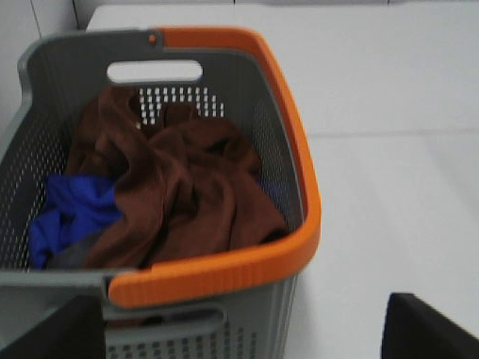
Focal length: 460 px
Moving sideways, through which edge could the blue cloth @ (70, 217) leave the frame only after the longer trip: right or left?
right
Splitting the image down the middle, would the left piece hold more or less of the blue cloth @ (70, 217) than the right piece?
more
